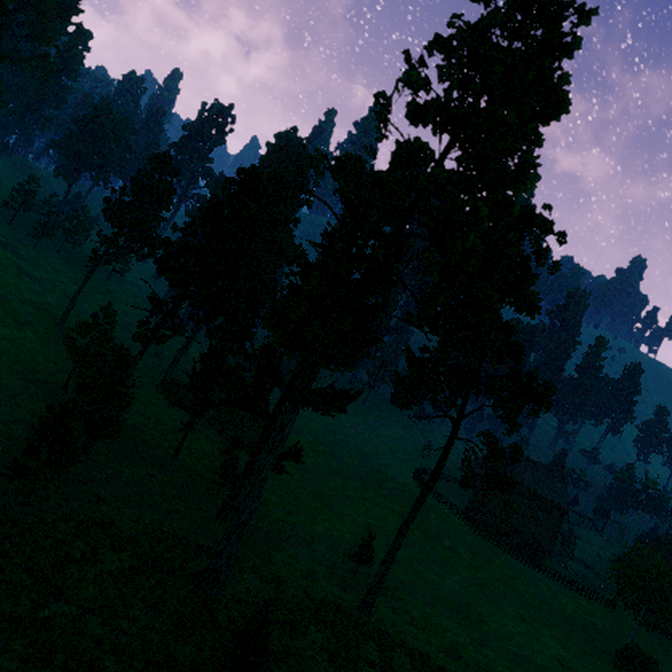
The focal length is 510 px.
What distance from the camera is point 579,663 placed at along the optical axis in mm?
42787

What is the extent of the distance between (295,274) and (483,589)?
1497 inches

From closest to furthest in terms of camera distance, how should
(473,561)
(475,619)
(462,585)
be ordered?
(475,619), (462,585), (473,561)

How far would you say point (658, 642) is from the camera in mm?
59640

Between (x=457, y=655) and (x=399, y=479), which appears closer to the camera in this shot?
(x=457, y=655)

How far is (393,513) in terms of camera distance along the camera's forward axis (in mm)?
62914

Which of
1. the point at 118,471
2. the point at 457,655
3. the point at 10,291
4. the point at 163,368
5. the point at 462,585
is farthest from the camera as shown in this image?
the point at 163,368

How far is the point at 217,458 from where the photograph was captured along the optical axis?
187 feet

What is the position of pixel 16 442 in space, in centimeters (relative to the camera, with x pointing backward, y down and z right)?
(-3725, 649, -2001)

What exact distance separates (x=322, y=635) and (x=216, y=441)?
33110 mm

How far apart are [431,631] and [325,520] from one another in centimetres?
1652

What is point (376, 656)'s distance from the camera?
3156cm

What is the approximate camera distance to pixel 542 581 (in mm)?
62579

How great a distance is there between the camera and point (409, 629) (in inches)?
1482

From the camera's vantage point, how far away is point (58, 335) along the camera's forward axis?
2559 inches

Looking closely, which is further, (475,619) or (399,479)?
(399,479)

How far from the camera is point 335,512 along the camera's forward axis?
55.9 meters

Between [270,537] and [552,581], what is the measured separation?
40.3 meters

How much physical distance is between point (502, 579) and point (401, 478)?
18.9 m

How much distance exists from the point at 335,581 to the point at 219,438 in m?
26.2

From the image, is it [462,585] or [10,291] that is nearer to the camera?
[462,585]

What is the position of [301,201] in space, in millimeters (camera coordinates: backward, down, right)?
(-71694, -19069, -4423)

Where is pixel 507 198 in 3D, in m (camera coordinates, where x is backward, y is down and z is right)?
(-29.40, -8.38, 10.50)
